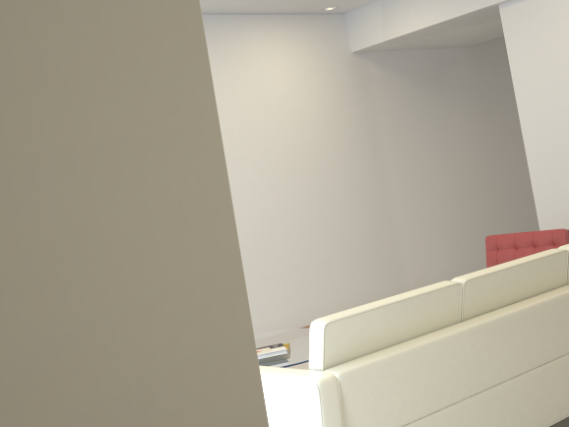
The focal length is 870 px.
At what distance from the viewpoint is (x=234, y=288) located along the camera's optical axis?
3.63ft

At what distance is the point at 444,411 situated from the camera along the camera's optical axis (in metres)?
3.57

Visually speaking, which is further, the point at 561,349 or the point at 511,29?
the point at 511,29

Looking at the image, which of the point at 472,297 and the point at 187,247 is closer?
the point at 187,247

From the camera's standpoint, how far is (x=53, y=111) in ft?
3.21

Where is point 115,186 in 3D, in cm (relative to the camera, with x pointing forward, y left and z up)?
(102, 20, 3)

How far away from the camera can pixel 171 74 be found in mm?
1075

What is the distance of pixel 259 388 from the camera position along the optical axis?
112 cm

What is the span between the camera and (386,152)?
9.40m

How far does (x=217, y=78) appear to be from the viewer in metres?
8.14

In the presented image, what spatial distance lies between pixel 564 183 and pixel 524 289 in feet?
12.5

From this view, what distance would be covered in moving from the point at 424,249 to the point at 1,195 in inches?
350

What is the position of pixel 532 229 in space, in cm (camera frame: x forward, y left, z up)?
(1081, -308, -20)

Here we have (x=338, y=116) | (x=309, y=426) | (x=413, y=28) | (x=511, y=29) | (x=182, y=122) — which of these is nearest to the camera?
(x=182, y=122)

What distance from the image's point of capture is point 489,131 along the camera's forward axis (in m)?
10.5

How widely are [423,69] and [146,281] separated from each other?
30.1ft

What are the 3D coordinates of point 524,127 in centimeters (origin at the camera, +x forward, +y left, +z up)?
(774, -216, 77)

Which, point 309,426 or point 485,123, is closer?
point 309,426

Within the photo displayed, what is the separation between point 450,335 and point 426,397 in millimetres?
265

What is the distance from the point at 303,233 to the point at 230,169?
3.37ft

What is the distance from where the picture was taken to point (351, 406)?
3.23 metres

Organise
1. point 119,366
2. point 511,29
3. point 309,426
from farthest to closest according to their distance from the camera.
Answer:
point 511,29 → point 309,426 → point 119,366

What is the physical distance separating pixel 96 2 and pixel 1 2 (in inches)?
4.5
